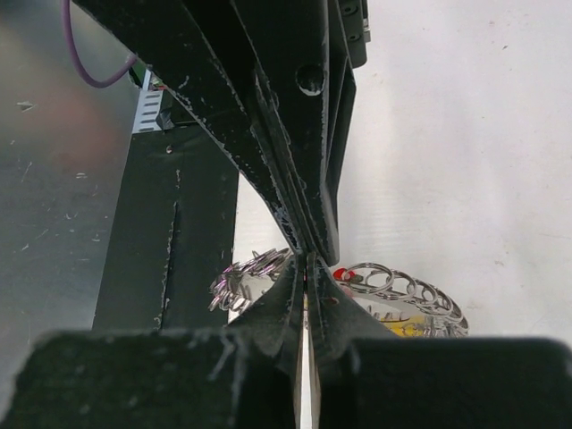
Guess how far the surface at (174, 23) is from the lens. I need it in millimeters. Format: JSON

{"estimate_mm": 96}

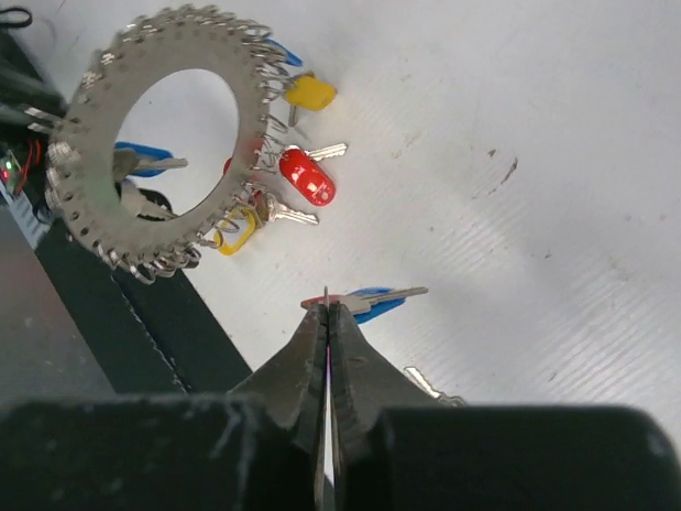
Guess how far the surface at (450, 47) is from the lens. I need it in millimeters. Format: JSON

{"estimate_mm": 310}

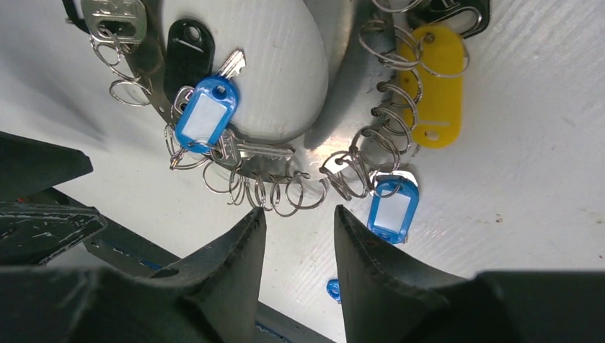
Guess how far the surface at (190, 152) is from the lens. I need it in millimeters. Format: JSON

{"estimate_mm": 198}

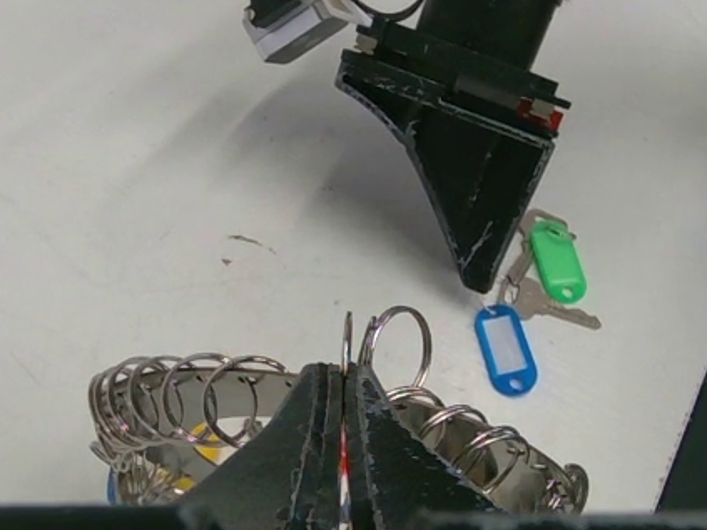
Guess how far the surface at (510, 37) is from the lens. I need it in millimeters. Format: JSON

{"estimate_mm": 314}

